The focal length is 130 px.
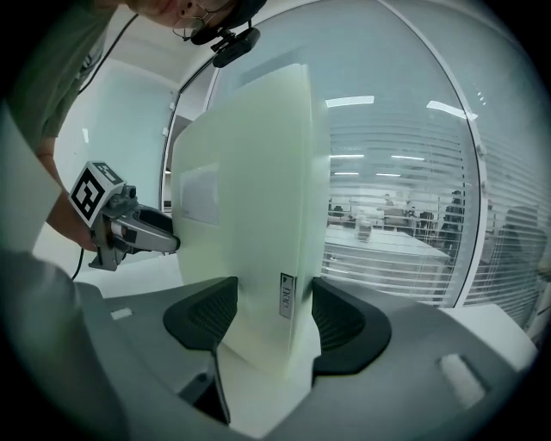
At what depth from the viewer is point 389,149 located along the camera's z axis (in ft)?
1.895

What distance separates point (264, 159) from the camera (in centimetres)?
8.0

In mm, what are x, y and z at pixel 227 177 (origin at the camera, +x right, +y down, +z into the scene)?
(-39, -31, 98)

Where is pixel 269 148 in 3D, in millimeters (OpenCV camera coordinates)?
(-4, -43, 77)

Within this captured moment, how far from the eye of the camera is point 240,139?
0.090 meters

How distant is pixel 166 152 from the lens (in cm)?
106.9

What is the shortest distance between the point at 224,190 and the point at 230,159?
1.00 inches

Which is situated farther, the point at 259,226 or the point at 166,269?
the point at 166,269

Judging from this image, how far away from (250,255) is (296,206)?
0.052m

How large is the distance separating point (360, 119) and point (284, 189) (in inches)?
39.67

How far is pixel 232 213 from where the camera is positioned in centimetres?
9.9

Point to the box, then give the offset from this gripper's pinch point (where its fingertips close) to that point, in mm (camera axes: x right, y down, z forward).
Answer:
(250,173), offset (-11, -82, -19)

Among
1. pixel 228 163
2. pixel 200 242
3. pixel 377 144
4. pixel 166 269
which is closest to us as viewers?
pixel 228 163

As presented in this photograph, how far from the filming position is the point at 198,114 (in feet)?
4.629

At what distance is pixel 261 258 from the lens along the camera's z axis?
0.089 m

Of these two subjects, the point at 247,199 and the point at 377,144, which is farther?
the point at 377,144

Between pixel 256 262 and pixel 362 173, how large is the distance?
844mm

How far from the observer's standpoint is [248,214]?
92mm
